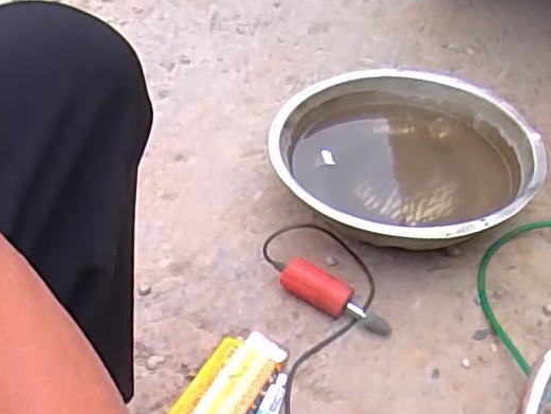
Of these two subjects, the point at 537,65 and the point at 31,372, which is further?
the point at 537,65

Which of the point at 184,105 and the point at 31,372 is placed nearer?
the point at 31,372

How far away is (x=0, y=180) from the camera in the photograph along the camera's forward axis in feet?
1.319

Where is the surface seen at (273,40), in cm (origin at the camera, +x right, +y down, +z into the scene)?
(-0.3, -34.3, 135.4)

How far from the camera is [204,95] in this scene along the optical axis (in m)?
1.146

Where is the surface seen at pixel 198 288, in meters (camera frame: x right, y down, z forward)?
(-0.099, 0.106, 0.845)

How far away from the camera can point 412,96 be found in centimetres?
109.6

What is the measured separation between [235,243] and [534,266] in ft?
1.405

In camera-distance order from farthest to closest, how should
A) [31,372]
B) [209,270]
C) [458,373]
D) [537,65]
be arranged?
[537,65]
[209,270]
[458,373]
[31,372]

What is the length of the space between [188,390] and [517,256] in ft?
1.654

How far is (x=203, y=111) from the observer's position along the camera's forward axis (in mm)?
1110

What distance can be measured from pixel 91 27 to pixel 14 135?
0.282ft

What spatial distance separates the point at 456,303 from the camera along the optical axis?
85.3cm

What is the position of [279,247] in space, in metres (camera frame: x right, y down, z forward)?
(0.006, 0.057, 0.920)

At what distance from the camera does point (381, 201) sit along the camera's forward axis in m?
0.931

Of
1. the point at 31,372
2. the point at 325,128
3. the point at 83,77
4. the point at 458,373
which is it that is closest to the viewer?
the point at 31,372

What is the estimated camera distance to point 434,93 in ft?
3.559

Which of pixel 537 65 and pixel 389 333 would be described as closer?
pixel 389 333

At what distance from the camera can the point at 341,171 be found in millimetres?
972

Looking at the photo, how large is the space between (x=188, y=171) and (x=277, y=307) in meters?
0.314

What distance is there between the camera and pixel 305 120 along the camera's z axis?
102.9cm

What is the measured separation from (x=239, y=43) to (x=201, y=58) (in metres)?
0.101

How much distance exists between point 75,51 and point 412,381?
54.5 cm
